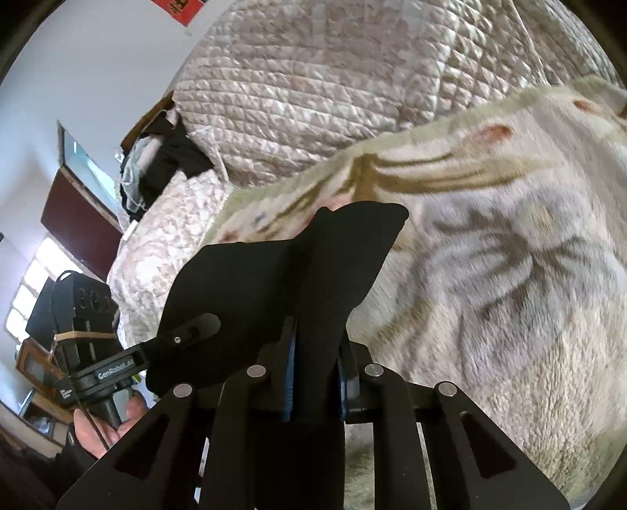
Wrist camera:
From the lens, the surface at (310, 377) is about 88 mm away.
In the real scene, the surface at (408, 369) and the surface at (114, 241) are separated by 2738 mm, point to point.
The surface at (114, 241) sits 1863 mm from the camera.
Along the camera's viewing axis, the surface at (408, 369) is 131 mm out.
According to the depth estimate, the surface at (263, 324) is 158 mm from the camera.
